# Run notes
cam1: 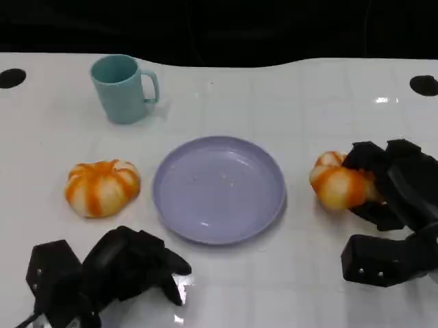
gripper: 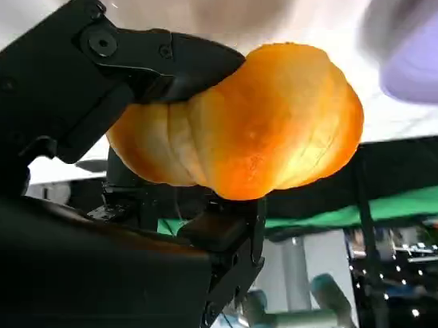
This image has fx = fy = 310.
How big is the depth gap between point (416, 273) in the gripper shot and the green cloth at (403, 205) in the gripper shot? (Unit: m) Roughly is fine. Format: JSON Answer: {"estimate_m": 3.35}
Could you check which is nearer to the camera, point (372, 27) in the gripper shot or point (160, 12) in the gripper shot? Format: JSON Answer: {"estimate": "point (160, 12) in the gripper shot"}
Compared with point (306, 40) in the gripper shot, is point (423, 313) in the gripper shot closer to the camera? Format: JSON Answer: {"estimate": false}
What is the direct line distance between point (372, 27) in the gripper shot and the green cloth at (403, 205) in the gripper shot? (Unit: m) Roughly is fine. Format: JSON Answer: {"estimate_m": 0.73}
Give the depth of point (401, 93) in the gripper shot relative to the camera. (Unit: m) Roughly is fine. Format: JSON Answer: {"estimate_m": 0.22}
